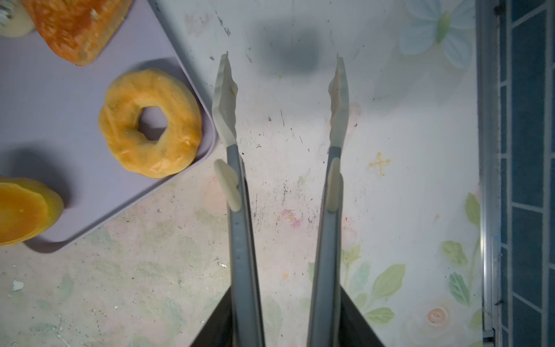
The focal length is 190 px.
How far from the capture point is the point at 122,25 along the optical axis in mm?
217

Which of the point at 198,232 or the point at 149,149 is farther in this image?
the point at 198,232

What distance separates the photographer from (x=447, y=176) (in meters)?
0.238

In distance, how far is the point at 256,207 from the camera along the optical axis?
241 millimetres

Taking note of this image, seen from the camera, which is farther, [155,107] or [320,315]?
[155,107]

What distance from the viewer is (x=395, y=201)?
24.1 cm

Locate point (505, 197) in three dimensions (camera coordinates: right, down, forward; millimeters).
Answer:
(313, 21, 274)

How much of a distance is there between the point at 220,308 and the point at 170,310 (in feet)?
0.788

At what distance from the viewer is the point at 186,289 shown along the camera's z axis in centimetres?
25.2

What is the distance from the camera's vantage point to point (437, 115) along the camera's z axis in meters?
0.230

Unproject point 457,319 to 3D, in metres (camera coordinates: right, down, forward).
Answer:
(0.232, 0.172, 0.259)

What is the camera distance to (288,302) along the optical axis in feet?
0.833

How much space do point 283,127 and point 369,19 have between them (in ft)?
0.480

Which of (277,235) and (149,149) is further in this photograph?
(277,235)

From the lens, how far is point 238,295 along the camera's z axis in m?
0.069

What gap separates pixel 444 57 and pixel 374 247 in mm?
222

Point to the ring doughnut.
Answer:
(150, 123)

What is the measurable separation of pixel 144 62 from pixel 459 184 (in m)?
0.394
